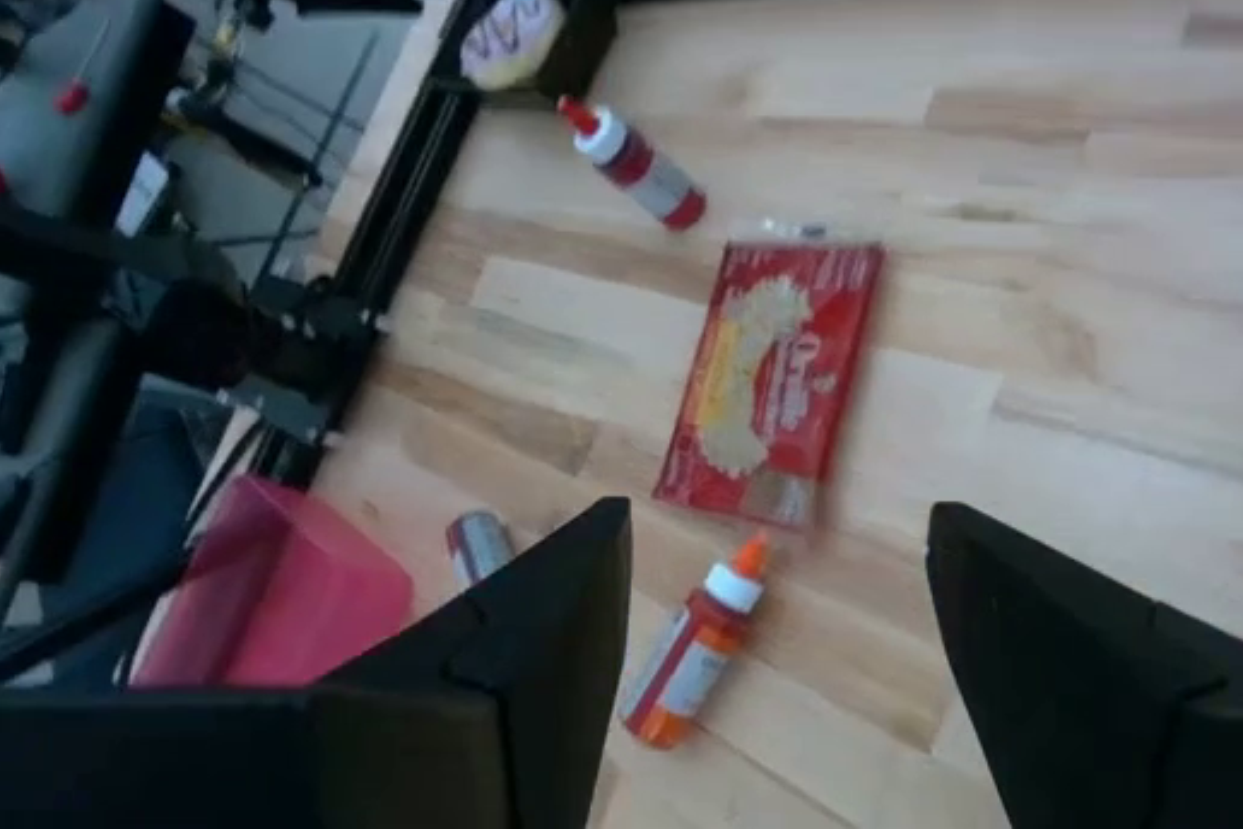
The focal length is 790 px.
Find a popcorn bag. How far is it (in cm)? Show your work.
Position in the image: (747, 456)
Edges: (732, 514), (805, 241)
Apparent size = sqrt((805 - 732)**2 + (514 - 241)**2) = 283 px
Physical size ~ 15.9 cm
Depth = focal length * physical size / apparent size = 790 * 15.9 / 283 = 44.4 cm
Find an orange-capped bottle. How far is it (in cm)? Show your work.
Position in the image: (663, 697)
Edges: (639, 735), (768, 552)
Apparent size = sqrt((768 - 639)**2 + (735 - 552)**2) = 224 px
Physical size ~ 11.1 cm
Depth = focal length * physical size / apparent size = 790 * 11.1 / 224 = 39.1 cm
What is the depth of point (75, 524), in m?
0.873
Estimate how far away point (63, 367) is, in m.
0.896
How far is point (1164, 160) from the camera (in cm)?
36.7
